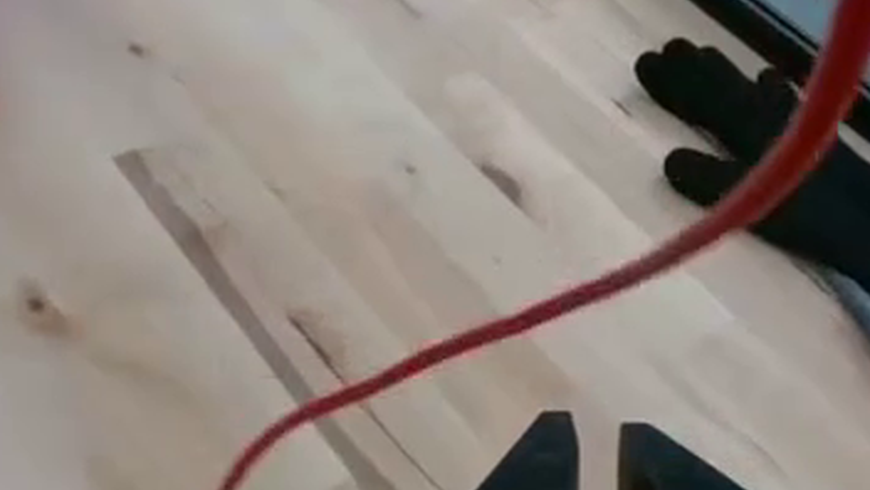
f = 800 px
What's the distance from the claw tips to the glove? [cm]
31.3 centimeters.

